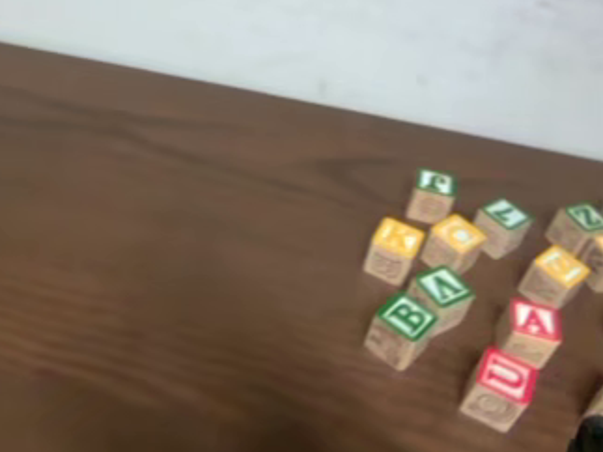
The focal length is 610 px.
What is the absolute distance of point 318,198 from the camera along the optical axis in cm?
49.0

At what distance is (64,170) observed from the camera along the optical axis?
0.472 m

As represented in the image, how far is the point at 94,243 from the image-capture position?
0.420m

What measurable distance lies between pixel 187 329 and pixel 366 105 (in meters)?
0.314

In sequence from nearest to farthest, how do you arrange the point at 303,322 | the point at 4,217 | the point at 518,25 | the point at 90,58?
the point at 303,322, the point at 4,217, the point at 518,25, the point at 90,58

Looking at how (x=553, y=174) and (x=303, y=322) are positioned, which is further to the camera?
(x=553, y=174)

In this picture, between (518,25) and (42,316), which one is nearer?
(42,316)

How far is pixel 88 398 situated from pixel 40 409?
1.03 inches

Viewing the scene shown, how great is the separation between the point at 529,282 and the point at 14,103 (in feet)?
1.488

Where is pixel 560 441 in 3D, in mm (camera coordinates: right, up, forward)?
(152, -127, 359)

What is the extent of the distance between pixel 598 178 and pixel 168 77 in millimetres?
418

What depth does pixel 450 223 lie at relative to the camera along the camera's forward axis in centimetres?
44.3

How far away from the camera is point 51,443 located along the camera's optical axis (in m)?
0.311

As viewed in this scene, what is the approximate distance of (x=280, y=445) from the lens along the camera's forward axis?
0.331 metres

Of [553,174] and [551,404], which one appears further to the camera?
[553,174]

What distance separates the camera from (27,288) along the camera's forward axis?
15.05 inches

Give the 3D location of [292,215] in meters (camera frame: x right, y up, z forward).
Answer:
(-0.008, 0.008, 0.472)

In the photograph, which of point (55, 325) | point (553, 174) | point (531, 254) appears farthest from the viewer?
point (553, 174)

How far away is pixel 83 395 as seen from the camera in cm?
33.4

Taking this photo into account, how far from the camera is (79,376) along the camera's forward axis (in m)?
0.342

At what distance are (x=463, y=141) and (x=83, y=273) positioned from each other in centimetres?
36.9

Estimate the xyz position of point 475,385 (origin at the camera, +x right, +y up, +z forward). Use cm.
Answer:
(9.8, -9.1, 34.6)

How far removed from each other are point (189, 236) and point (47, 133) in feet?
0.566
